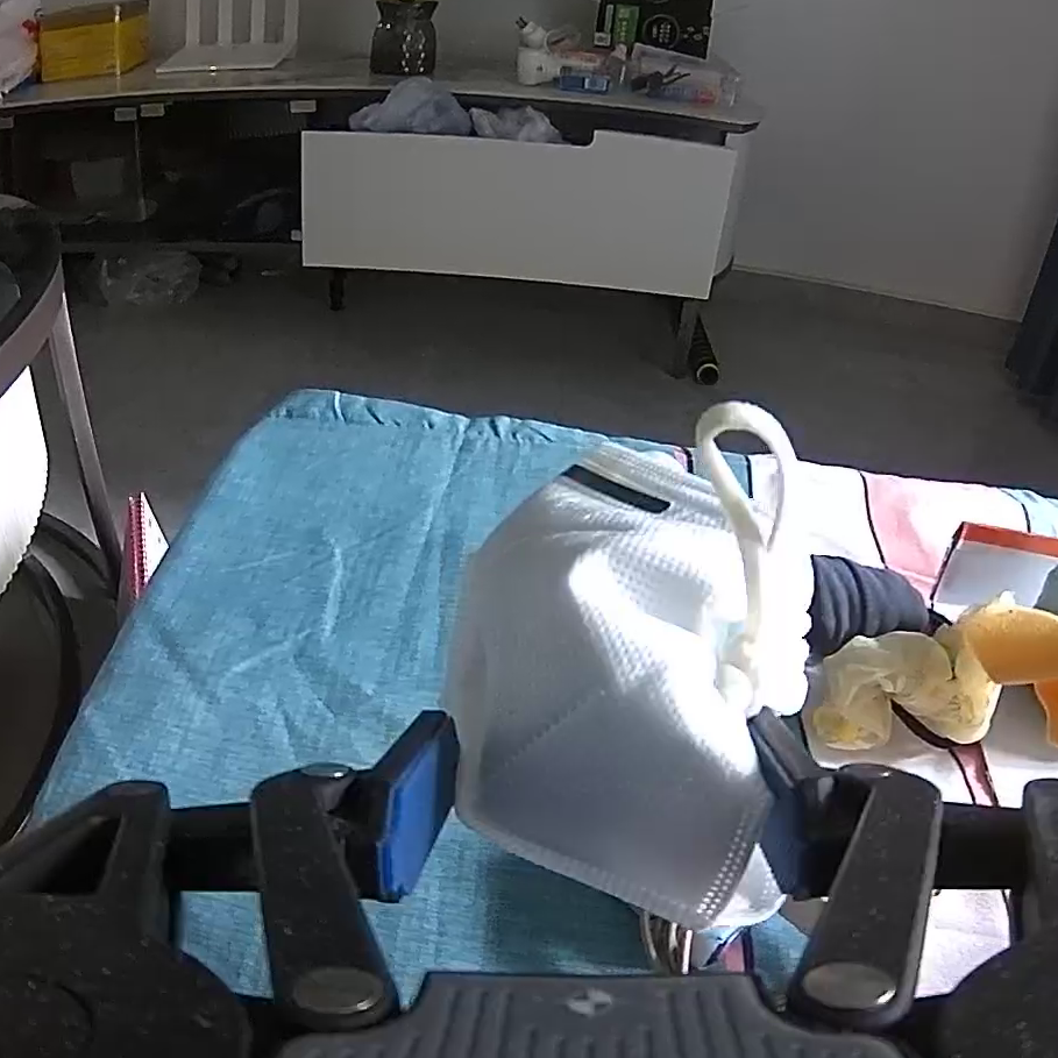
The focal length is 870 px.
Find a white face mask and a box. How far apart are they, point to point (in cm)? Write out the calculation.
White face mask: pixel (629, 618), depth ≈ 14.0 cm
Box: pixel (85, 40), depth ≈ 111.6 cm
Offset across the image ≈ 122.8 cm
Depth offset = 111.6 - 14.0 = 97.6 cm
Total distance = √(offset across the image² + depth offset²) = √(122.8² + 97.6²) = 156.9 cm
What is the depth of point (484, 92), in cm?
111.0
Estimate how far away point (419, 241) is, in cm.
114.8
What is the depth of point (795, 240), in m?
1.589
